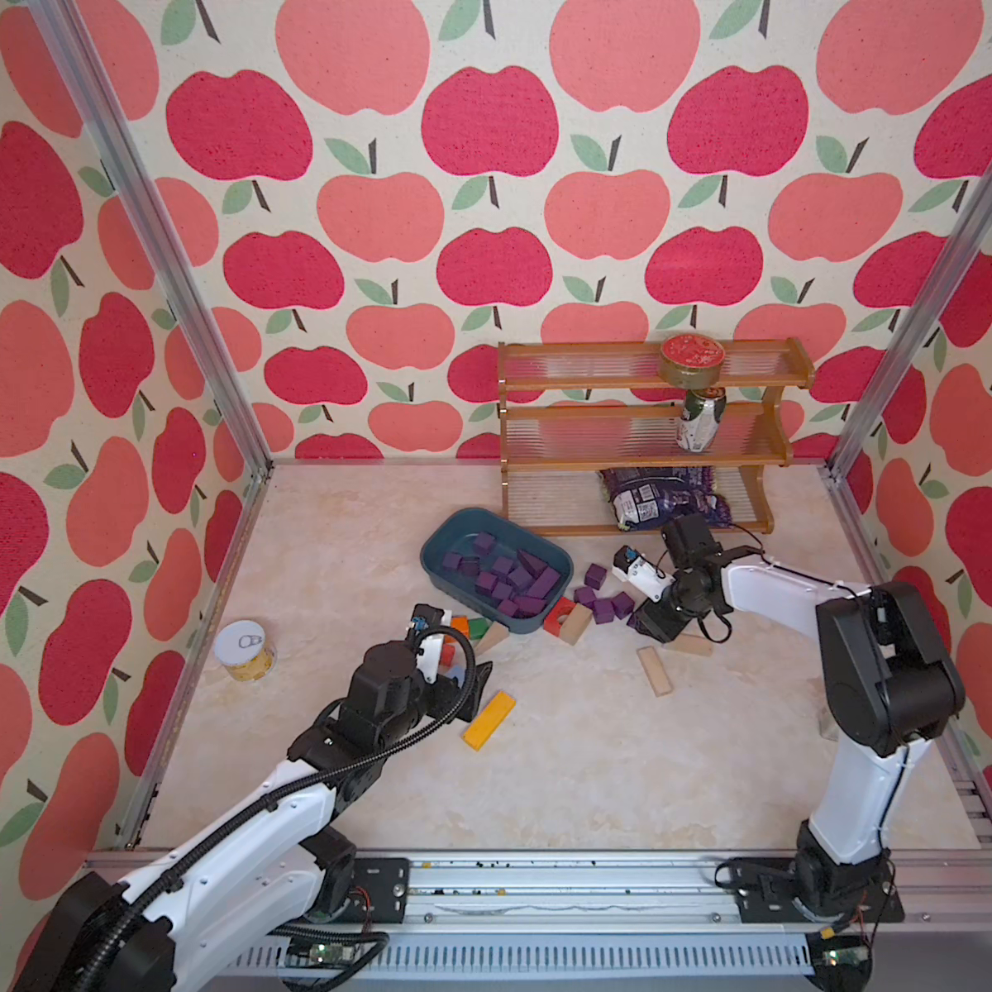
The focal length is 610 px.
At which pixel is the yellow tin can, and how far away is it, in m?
(241, 646), 0.910 m
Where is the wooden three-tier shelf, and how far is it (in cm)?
(595, 436), 121.6 cm
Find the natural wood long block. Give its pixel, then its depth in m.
(649, 659), 0.949 m
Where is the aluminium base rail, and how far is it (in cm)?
(437, 918), 75.0 cm
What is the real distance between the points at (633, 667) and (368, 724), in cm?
46.3
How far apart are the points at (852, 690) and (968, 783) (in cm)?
53.5
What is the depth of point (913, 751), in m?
0.55
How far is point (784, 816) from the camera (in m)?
0.82
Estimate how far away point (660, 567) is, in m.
0.89
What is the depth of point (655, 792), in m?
0.83
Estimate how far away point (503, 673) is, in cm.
94.7
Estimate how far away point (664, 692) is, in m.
0.92
